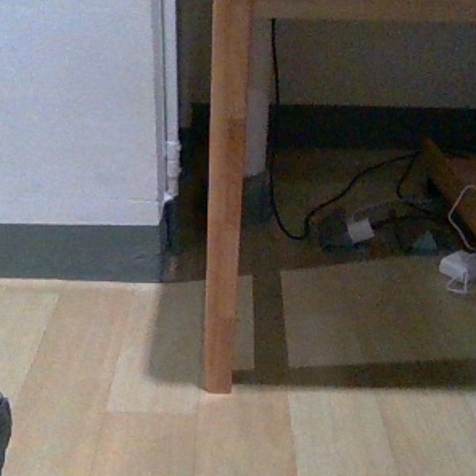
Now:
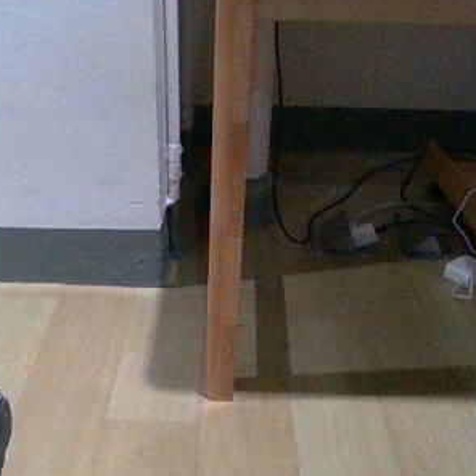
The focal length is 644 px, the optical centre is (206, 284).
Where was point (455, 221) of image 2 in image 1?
[451, 217]
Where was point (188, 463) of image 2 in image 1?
[187, 454]
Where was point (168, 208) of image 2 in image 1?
[166, 204]
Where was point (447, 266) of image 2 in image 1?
[443, 261]
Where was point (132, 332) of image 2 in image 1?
[131, 326]
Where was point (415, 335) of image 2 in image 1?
[411, 329]
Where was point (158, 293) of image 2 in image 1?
[157, 288]
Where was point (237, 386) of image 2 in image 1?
[235, 379]
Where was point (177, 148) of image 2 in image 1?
[175, 145]
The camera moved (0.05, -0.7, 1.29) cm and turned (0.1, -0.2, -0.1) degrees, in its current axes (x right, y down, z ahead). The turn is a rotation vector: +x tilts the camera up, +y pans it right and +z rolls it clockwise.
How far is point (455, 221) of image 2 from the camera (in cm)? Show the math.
Match in image 1: (451, 217)
Lens distortion: small
Without the rotation = (451, 217) rotated by (-0.1, 0.2, 0.1) degrees = (454, 218)
Parallax in y = 218 - 221 = -3 px, too small to triangulate
Estimated depth ~ 126.3 cm
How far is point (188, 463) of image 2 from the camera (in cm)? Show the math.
Match in image 1: (187, 454)
Lens distortion: small
Without the rotation = (187, 454) rotated by (-0.1, 0.2, 0.1) degrees = (189, 455)
Parallax in y = 455 - 463 = -8 px, too small to triangulate
Estimated depth ~ 78.6 cm
